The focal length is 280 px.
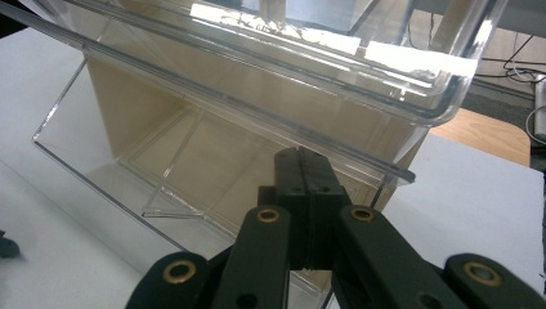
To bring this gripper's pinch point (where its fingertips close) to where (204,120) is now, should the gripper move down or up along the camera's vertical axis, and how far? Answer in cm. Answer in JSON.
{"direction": "up", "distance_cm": 4.9}

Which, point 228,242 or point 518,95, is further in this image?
point 518,95

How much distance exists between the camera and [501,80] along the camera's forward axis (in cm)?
161.7

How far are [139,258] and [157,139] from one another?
0.460 feet

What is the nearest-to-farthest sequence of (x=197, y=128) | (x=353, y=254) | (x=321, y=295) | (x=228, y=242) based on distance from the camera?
(x=353, y=254) < (x=321, y=295) < (x=228, y=242) < (x=197, y=128)

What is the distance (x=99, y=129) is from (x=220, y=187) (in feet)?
0.60

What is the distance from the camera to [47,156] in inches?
12.56

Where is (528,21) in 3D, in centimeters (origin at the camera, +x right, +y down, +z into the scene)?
(108.2, -56.2, 118.0)

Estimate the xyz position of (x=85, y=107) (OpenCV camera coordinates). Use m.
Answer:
(-0.251, -0.063, 0.373)

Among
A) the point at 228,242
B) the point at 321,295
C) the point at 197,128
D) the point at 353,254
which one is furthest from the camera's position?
the point at 197,128

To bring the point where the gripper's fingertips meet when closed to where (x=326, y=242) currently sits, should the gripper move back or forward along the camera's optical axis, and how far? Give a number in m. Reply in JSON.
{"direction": "back", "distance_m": 0.030}

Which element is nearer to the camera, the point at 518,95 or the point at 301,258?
the point at 301,258

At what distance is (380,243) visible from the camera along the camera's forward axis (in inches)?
2.43

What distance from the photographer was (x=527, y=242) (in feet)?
0.83

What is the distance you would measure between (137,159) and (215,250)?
14.6cm

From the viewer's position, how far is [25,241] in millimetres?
256

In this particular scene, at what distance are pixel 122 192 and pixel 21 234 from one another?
0.09 metres

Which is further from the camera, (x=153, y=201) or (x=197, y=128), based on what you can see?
(x=197, y=128)

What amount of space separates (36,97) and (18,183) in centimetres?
15.3

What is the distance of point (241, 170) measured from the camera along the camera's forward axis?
302 millimetres

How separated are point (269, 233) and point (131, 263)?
0.23 meters

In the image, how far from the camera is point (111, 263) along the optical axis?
0.24 meters

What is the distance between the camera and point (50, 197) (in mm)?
285

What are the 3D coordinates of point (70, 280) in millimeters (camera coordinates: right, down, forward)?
(-170, 106, 234)

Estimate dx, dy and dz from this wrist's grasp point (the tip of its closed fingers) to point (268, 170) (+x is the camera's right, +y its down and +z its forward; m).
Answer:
(-0.013, 0.011, 0.189)

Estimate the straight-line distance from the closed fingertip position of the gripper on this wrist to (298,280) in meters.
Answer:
0.15

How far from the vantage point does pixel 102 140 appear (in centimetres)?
33.4
